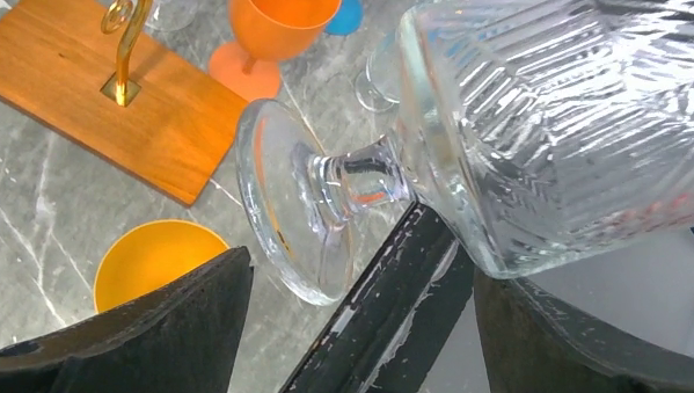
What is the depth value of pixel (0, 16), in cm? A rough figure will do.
~46 cm.

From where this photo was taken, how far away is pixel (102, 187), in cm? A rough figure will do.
~46 cm.

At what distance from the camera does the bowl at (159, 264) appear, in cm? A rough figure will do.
~33 cm.

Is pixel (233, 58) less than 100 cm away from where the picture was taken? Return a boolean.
True

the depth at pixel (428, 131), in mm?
~91 mm.

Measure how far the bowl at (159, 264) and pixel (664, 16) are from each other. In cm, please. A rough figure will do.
~32 cm.

